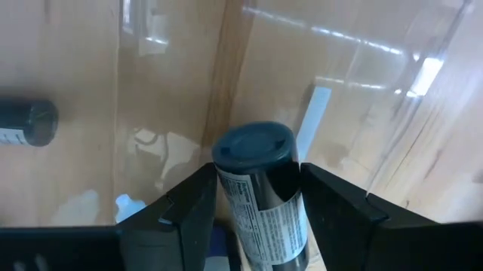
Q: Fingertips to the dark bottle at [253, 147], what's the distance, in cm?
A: 1.9
